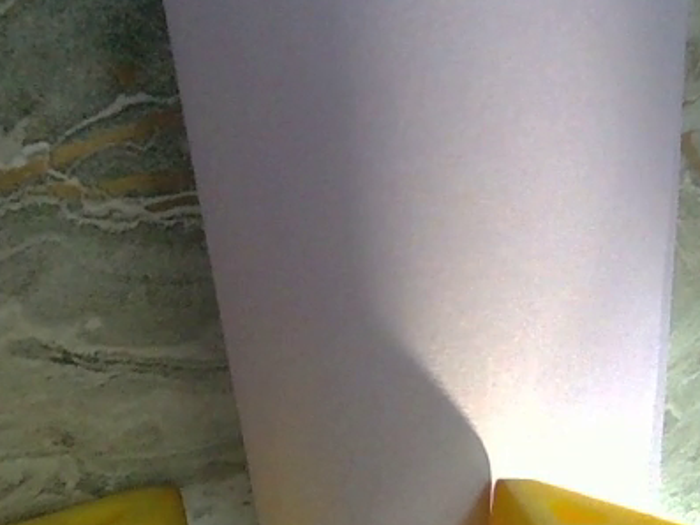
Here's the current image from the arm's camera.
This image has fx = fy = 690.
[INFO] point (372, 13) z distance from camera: 7 centimeters
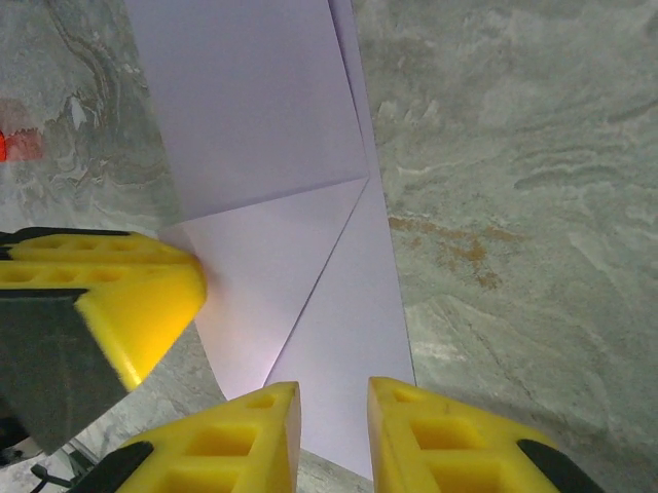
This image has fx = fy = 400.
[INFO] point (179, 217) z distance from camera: 18 centimeters
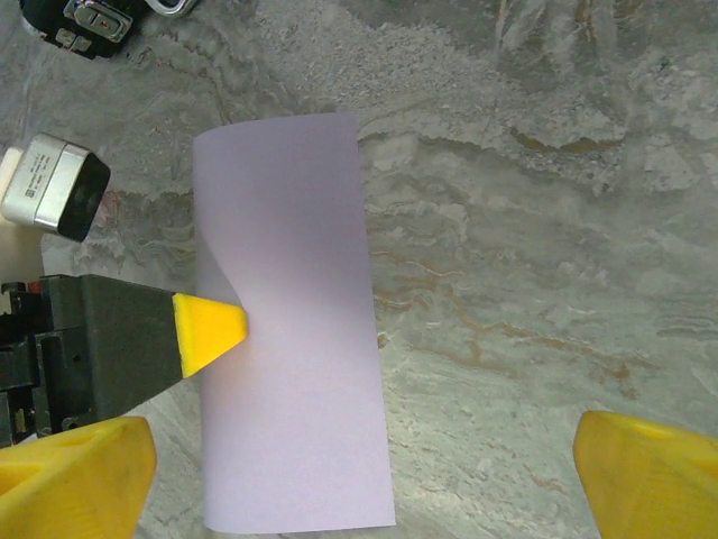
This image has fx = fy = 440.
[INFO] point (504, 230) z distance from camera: 17 centimeters
